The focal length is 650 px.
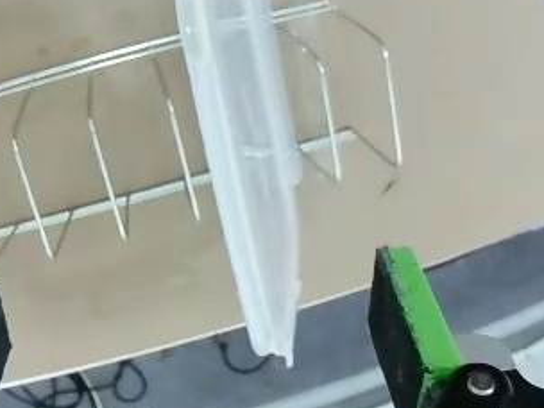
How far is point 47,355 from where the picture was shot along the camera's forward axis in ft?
1.46

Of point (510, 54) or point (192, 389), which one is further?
point (192, 389)

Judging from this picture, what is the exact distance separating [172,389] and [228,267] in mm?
1249

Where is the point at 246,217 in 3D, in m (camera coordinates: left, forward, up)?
(0.010, 0.251, -0.005)

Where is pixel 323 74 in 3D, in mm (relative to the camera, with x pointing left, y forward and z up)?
(-33, 406, 81)

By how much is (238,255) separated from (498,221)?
295mm

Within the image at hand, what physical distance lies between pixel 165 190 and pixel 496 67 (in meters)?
0.24

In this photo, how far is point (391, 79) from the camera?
41.6cm

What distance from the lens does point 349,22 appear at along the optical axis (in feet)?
1.30

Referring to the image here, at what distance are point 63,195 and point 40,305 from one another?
85 mm

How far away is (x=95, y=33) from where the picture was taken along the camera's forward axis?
367mm

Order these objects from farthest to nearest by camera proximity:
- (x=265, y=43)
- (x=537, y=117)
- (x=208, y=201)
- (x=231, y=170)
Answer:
1. (x=537, y=117)
2. (x=208, y=201)
3. (x=265, y=43)
4. (x=231, y=170)

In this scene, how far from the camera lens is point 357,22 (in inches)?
15.68

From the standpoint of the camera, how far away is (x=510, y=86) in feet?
1.45

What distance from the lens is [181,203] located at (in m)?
0.42

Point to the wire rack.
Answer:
[42,160]

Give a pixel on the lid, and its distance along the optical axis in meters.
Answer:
(237,154), 0.246 meters

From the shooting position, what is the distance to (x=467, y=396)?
9.9 centimetres

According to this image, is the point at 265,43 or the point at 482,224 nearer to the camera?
the point at 265,43
